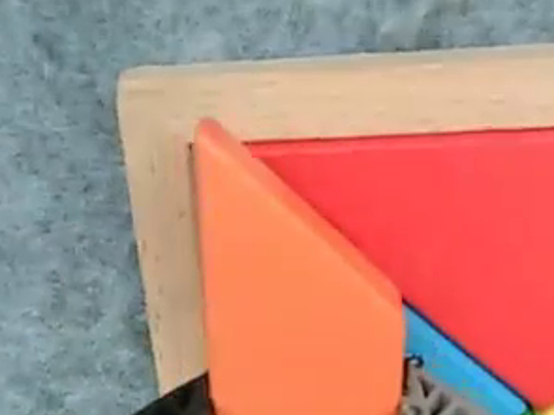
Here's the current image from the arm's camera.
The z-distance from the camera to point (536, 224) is 0.124 m.
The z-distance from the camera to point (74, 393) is 0.150 m.
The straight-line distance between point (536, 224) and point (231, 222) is 0.046 m.
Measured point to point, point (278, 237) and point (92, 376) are 0.057 m apart.
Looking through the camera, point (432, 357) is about 0.133 m away.
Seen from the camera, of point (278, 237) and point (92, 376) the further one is point (92, 376).
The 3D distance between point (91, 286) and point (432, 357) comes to 0.057 m.
